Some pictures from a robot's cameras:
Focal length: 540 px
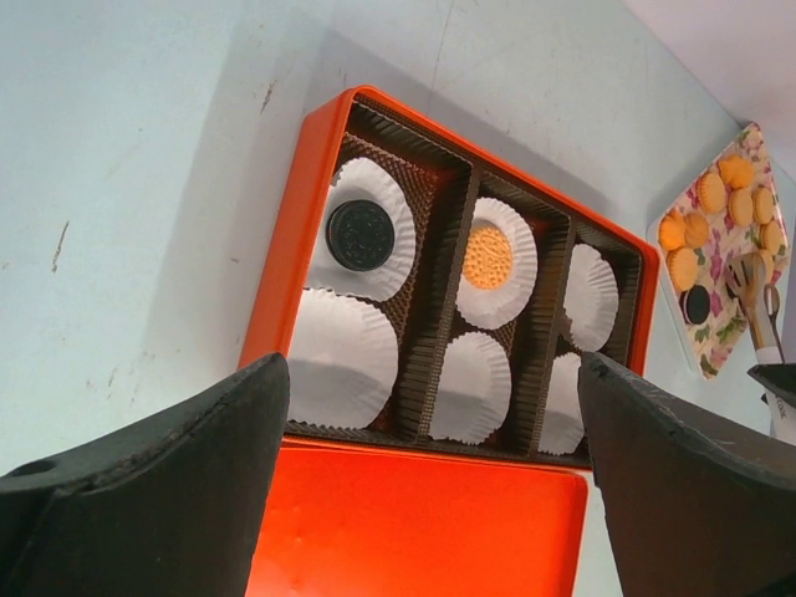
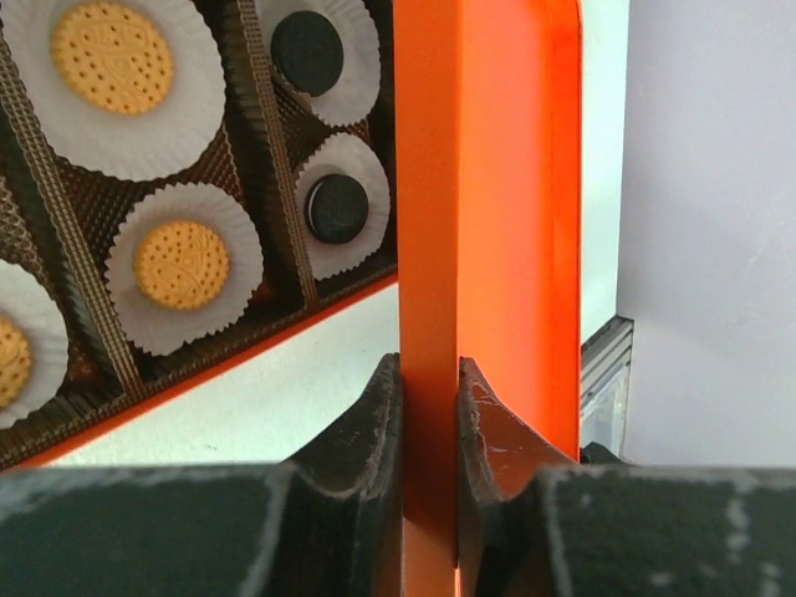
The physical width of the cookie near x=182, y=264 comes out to 4.8cm.
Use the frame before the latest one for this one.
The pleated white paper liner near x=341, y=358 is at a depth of 34.3cm.
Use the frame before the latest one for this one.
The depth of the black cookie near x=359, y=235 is 34.4cm.
